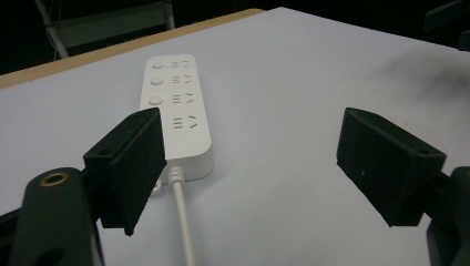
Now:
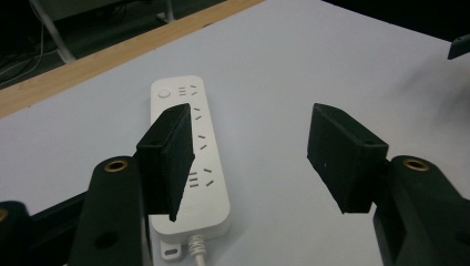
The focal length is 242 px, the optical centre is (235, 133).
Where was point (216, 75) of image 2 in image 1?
[209, 62]
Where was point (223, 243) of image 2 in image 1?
[204, 183]
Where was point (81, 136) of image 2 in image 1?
[76, 103]
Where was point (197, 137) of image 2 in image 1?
[185, 95]
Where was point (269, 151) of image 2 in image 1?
[255, 115]
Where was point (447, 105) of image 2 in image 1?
[427, 85]
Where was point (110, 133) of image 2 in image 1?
[104, 101]
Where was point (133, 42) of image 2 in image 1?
[135, 42]
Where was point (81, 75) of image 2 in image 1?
[83, 64]
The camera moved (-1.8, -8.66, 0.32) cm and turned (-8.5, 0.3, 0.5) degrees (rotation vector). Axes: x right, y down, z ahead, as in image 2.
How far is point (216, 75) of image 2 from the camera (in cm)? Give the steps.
Same point in image 1: (209, 62)
Lens distortion: small
Without the rotation = (209, 62) rotated by (8.5, -0.3, -0.5) degrees = (205, 21)
Parallax in y = 21 - 75 = -54 px
Pixels from centre = 21 - 133 = -112 px
Depth = (focal length × move down - pixels from centre × move ahead) / parallax = (242 × (-8.66) - (-112) × 0.32) / (-54) = (-2095.72 - (-35.84)) / (-54) = -2059.88 / (-54) = 38.1 cm
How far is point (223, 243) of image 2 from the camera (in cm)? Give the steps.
Same point in image 1: (204, 183)
Lens distortion: small
Without the rotation = (204, 183) rotated by (8.5, -0.3, -0.5) degrees = (204, 147)
Parallax in y = 147 - 243 = -96 px
Pixels from centre = 147 - 133 = 14 px
Depth = (focal length × move down - pixels from centre × move ahead) / parallax = (242 × (-8.66) - 14 × 0.32) / (-96) = (-2095.72 - 4.48) / (-96) = -2100.2 / (-96) = 21.9 cm
